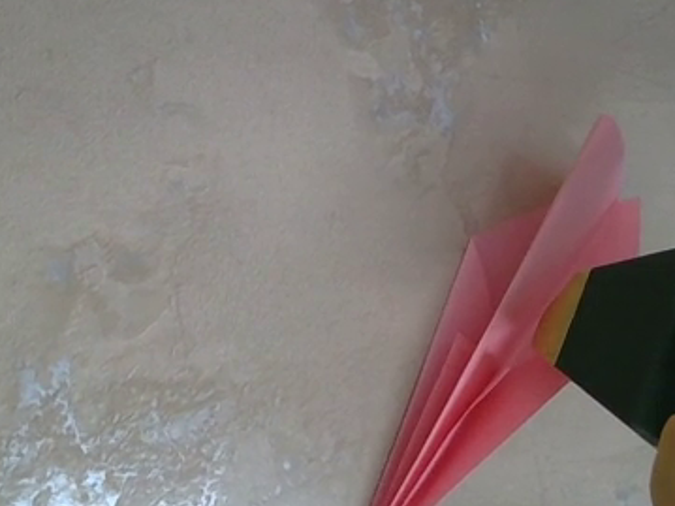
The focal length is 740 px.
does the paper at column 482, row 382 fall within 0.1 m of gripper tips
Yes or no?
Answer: no
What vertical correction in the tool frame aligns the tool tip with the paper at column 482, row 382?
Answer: down by 0.122 m
